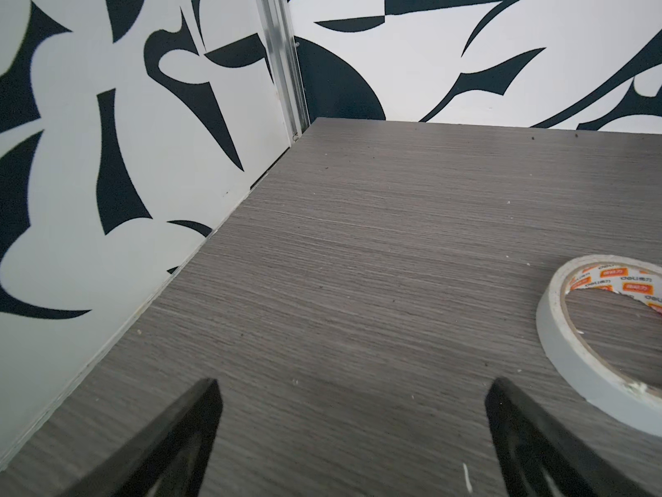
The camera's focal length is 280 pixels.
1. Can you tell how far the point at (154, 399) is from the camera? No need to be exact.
The camera is 19 centimeters from the point at (154, 399).
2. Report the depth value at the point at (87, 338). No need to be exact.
Maybe 27 centimeters.
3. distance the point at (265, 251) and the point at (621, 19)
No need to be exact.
It comes to 44 centimeters.
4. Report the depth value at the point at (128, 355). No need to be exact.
Around 21 centimeters.
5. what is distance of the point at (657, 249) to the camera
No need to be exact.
Close to 20 centimeters.
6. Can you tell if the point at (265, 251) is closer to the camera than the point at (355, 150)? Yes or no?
Yes
